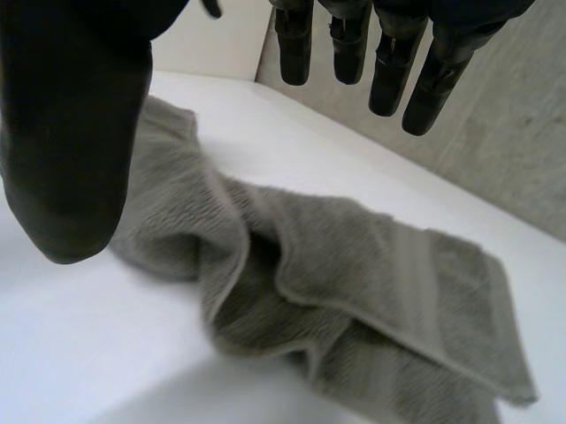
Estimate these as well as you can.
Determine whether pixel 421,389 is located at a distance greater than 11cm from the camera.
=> Yes
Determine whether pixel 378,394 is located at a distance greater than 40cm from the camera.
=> No
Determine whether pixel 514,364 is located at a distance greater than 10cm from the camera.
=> Yes
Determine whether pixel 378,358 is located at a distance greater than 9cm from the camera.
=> Yes
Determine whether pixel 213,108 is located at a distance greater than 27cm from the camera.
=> Yes
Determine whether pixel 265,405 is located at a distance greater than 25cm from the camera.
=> No
